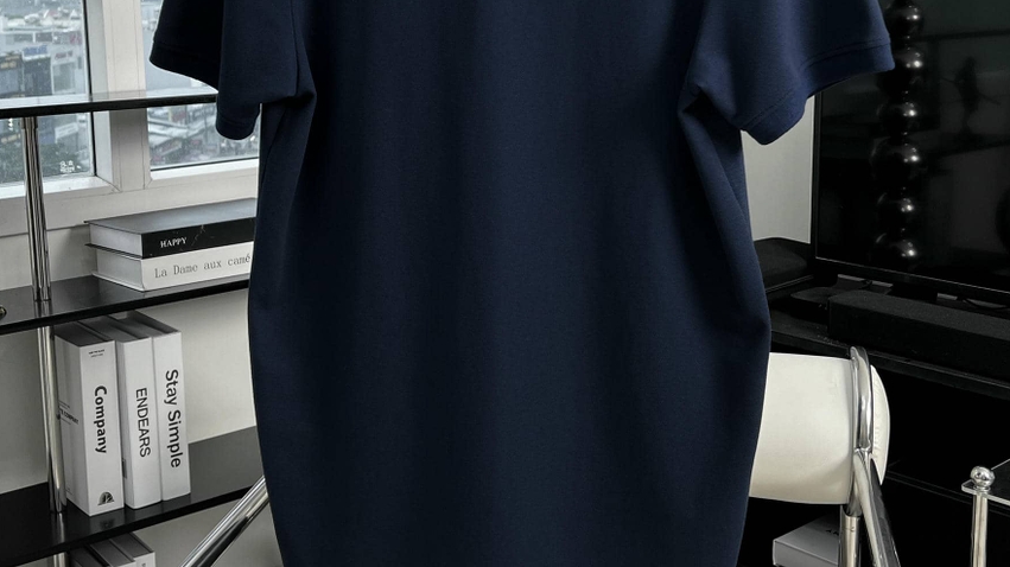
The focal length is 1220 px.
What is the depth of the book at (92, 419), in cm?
172.6
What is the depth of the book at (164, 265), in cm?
183.6
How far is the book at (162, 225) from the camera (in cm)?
183.9
